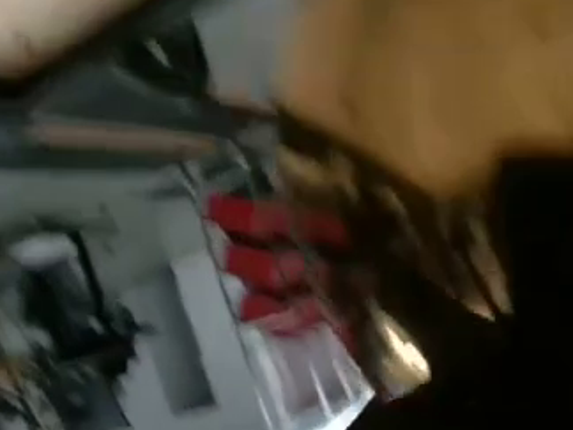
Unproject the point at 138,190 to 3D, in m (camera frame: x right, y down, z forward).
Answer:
(-0.886, -0.145, 3.769)

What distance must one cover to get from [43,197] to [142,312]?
35.80 inches

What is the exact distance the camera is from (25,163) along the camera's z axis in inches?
114.47

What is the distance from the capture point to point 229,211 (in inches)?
137.06

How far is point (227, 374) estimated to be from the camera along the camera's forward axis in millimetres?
3679

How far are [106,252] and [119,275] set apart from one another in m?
0.163

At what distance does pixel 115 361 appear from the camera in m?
3.725

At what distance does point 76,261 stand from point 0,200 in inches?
23.03

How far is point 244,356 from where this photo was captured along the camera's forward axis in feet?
11.915

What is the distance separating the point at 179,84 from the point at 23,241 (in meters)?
3.715

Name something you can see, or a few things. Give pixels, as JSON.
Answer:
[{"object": "gold spoon", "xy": [441, 91]}]

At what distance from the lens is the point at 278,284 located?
3401mm

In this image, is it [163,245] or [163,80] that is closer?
[163,80]

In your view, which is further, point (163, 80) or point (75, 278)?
point (75, 278)

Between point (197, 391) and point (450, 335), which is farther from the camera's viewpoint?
point (197, 391)

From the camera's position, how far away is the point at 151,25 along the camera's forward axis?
1.050 feet

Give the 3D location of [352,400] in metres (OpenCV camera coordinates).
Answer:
(0.415, 1.154, 3.457)

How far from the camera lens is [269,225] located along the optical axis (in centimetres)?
342.3
